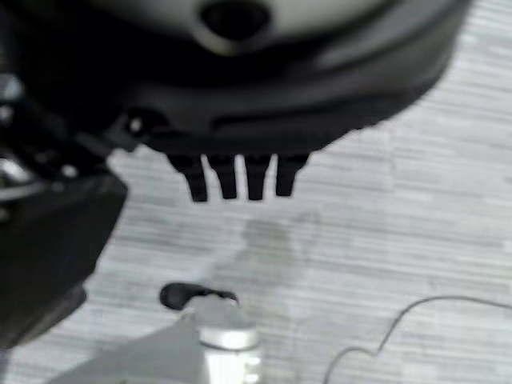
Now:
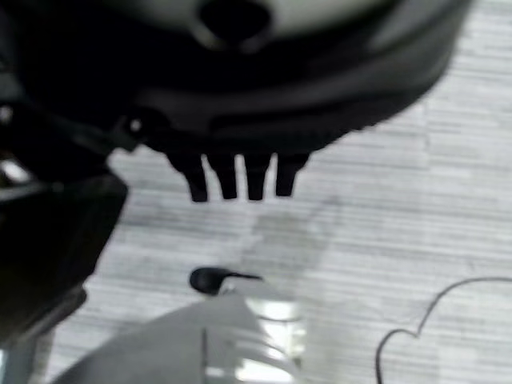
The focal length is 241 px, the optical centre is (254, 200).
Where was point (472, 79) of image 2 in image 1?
[434, 110]
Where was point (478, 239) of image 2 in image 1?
[437, 259]
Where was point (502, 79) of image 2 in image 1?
[462, 111]
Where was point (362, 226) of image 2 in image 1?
[332, 243]
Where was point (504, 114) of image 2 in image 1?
[462, 144]
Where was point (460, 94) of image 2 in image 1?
[423, 123]
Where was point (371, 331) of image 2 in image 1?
[335, 348]
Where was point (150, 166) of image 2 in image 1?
[125, 177]
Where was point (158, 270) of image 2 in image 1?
[128, 285]
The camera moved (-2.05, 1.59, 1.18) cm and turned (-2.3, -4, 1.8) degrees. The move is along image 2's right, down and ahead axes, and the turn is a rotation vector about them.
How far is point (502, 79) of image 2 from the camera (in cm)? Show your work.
Match in image 1: (462, 111)
Lens distortion: too large to triangulate
Estimated depth ≈ 57.2 cm
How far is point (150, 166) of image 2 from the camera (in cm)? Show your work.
Match in image 1: (125, 177)
Lens distortion: small
Without the rotation = (125, 177) rotated by (2.3, 4, -1.8) degrees = (145, 172)
Disparity in y = 172 - 166 = 6 px, too small to triangulate
Estimated depth ≈ 70.8 cm
